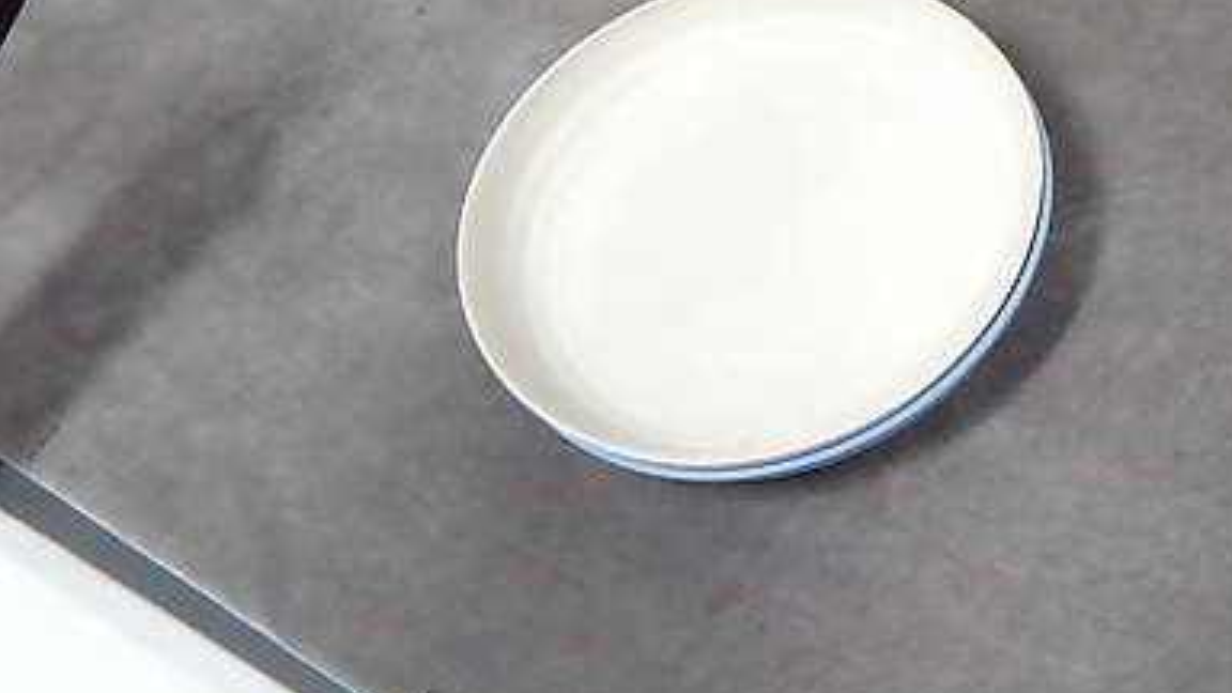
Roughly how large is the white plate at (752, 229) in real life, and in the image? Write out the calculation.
Real size: about 19.8 cm
Opposite edges: (552, 426), (960, 17)
Size in pixels = sqrt((960 - 552)^2 + (426 - 17)^2) = 578 px
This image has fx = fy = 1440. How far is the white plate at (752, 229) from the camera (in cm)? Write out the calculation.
Distance = focal length * real size / size in pixels = 1440 * 19.8 / 578 = 49.3 cm
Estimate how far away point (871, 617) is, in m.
0.43
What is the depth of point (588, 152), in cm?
54.3
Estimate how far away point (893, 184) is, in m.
0.50
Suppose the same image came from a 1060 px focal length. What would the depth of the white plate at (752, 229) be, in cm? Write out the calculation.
Distance = focal length * real size / size in pixels = 1060 * 19.8 / 578 = 36.3 cm
